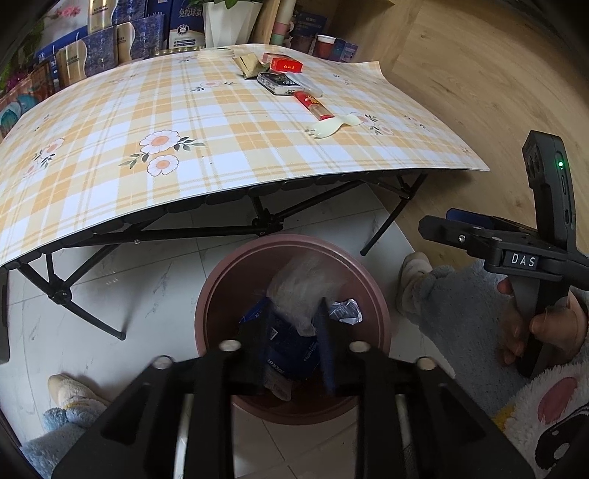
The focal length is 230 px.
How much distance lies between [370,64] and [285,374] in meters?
0.990

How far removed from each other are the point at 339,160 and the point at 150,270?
618 millimetres

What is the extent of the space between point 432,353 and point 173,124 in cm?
93.2

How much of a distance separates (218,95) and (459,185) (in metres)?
0.769

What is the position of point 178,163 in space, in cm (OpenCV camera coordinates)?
(-8.9, -6.4, 15.3)

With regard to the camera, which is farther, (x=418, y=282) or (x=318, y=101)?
(x=418, y=282)

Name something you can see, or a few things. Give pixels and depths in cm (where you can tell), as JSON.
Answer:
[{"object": "table", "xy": [206, 122], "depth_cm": 19.1}, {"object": "bin", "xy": [291, 258]}]

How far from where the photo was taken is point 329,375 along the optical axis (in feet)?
0.217

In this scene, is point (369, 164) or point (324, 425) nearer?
point (369, 164)

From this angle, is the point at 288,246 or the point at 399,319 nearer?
the point at 288,246

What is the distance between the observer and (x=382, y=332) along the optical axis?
286 mm

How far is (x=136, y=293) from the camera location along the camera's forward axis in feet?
1.726

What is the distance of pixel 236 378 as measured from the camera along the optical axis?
0.203 feet

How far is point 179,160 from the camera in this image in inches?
6.09

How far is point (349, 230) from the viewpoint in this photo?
83.4 cm

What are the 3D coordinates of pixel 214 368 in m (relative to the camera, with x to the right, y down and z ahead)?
(-0.025, 0.040, 0.062)

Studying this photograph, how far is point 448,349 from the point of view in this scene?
305mm

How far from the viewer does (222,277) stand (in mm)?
283
